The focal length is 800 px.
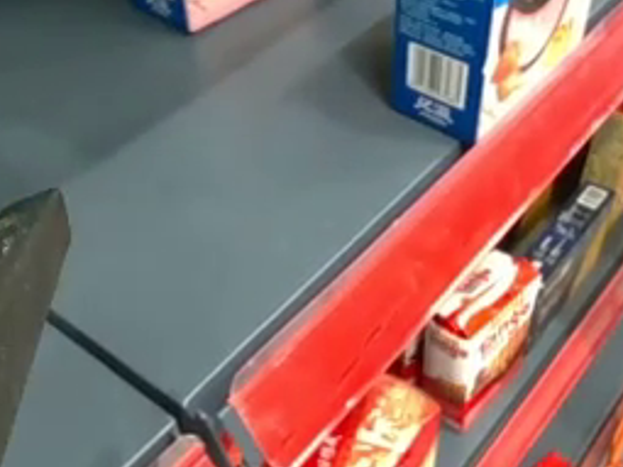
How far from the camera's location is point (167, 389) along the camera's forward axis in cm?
27.2

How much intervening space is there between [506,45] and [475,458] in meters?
0.44

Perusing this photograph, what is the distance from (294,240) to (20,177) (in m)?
0.13

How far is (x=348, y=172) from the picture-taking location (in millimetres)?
354

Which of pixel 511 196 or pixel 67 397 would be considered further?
pixel 511 196

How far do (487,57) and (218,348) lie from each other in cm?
16.3

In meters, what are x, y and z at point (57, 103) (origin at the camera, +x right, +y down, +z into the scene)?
(-0.122, -0.062, 0.387)

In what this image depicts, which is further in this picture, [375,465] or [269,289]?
[375,465]

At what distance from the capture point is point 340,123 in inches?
14.86

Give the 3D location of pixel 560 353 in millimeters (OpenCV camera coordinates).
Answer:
(238, 115, 763)

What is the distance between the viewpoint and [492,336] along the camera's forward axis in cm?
64.2

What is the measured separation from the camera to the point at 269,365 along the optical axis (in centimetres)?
29.2

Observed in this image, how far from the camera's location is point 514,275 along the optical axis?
650mm

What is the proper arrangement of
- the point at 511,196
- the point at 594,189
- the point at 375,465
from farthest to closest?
the point at 594,189, the point at 375,465, the point at 511,196

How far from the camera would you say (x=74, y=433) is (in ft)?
0.85

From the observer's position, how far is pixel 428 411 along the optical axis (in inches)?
23.38

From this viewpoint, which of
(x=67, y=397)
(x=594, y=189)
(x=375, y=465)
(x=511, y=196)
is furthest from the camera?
(x=594, y=189)

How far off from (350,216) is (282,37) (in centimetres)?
13.5

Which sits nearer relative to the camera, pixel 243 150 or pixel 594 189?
pixel 243 150

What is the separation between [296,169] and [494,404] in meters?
0.45

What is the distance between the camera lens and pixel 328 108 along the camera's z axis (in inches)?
15.13

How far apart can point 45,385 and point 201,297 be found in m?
0.06

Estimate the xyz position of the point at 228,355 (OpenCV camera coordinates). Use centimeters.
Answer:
(-3.0, 4.3, 28.3)
